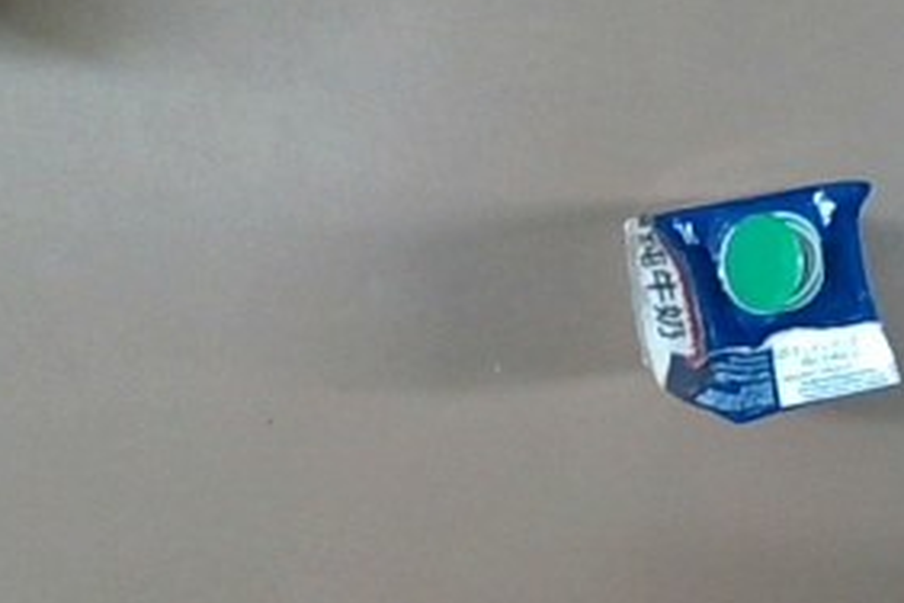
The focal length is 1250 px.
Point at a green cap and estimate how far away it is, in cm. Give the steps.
Pixel: (767, 251)
Edge pixels: (761, 213), (781, 314)
Size in pixels = √((781 − 761)² + (314 − 213)²) = 103 px
Physical size ≈ 3.2 cm
Depth = focal length × physical size ÷ size in pixels = 1250 × 3.2 ÷ 103 = 38.8 cm
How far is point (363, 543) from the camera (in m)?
0.615
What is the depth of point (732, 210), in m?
0.404
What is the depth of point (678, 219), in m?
0.408
